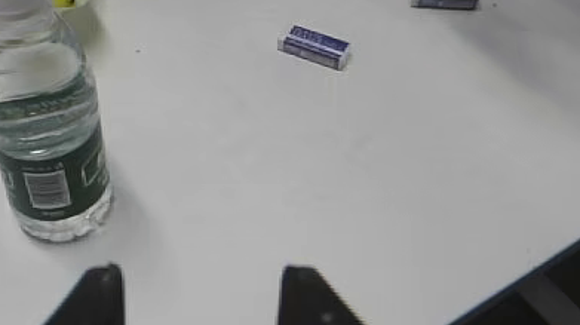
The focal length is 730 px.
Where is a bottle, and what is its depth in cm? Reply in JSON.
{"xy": [36, 79], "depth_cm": 32.7}
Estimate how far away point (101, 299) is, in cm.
10.3
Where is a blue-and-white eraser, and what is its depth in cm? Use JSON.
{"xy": [316, 46], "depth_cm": 51.1}
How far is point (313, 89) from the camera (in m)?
0.50
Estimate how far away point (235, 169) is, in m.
0.45
